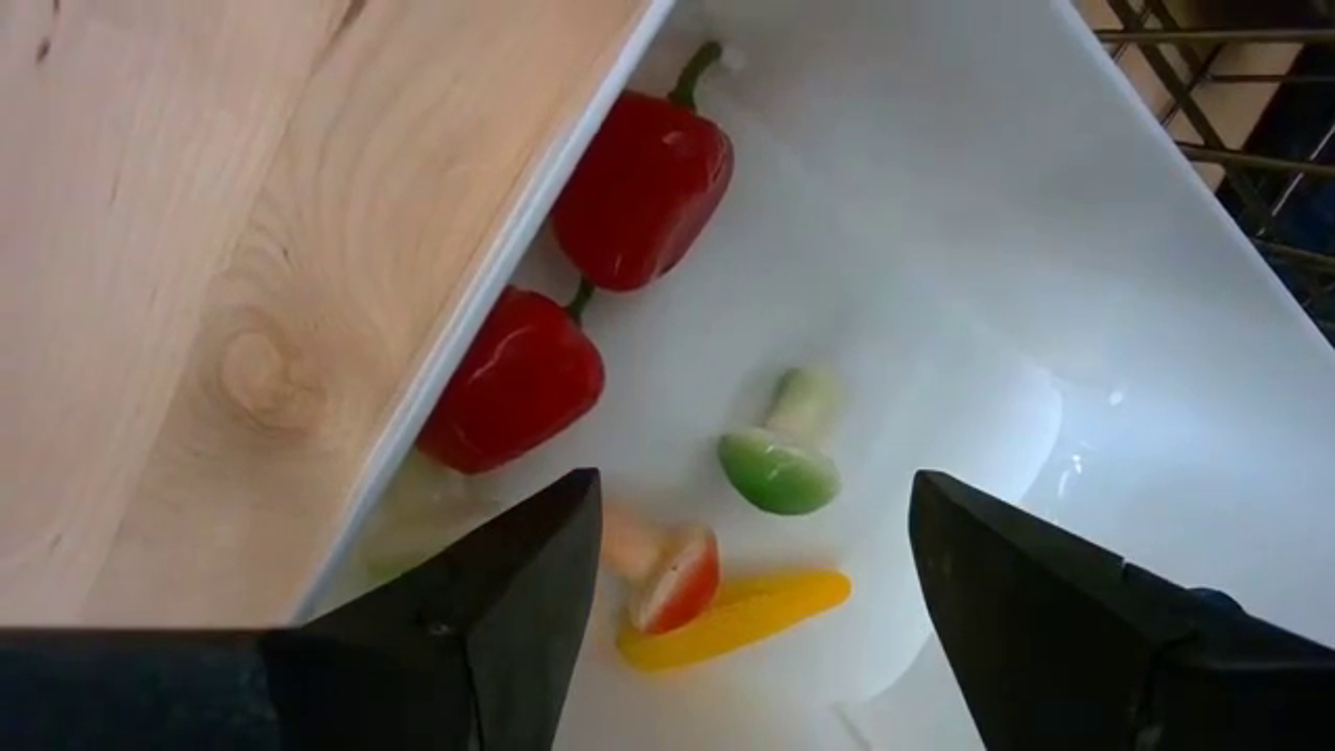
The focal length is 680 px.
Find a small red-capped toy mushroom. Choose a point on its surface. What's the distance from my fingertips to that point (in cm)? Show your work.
Where the fingertips would meet: at (736, 500), depth ≈ 11.0 cm
Small red-capped toy mushroom: at (664, 560), depth ≈ 17.0 cm
Ahead = object depth − fingertip depth = 17.0 − 11.0 = 6.0 cm
Right of the fingertips ≈ -1.2 cm
Down from the fingertips ≈ 2.6 cm
Total distance = √(ahead² + right² + down²) = √(6.0² + (-1.2)² + 2.6²) = 6.6 cm
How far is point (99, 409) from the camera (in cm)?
12.1
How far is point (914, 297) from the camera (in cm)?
17.8
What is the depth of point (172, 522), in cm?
13.1
